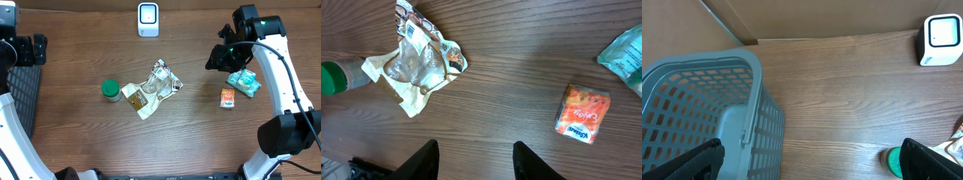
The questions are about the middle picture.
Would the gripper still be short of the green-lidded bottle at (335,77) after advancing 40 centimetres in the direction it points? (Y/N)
N
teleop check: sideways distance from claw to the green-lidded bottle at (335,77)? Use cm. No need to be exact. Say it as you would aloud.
Left by twenty-eight centimetres
